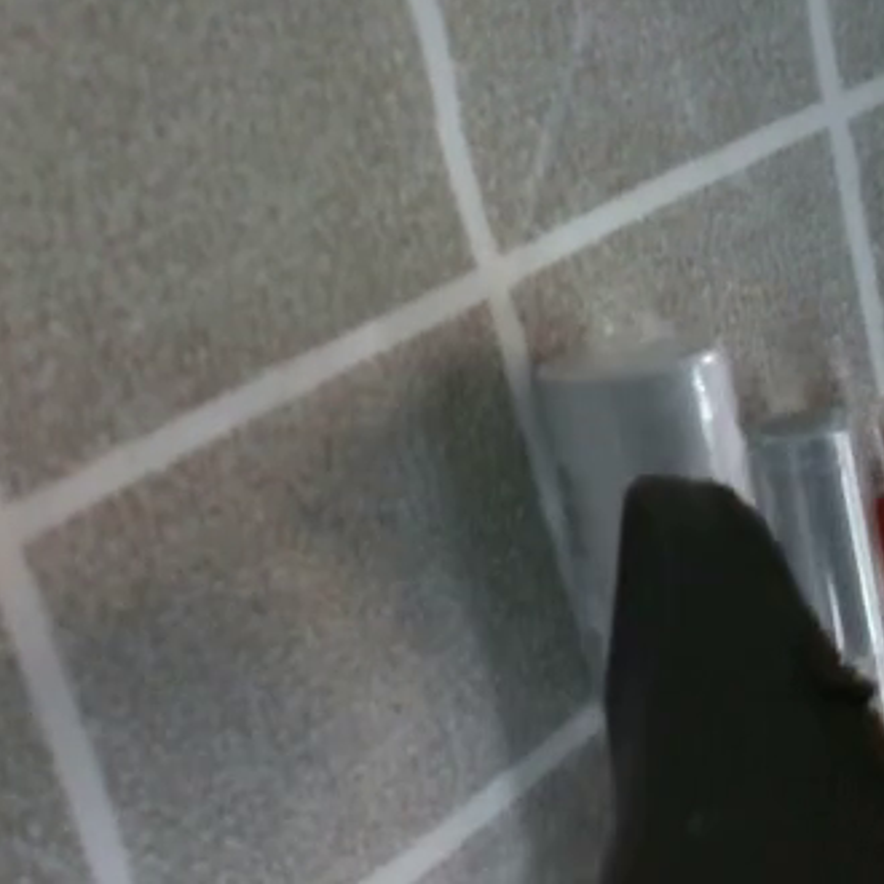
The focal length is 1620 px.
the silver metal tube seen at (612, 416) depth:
5.0 inches
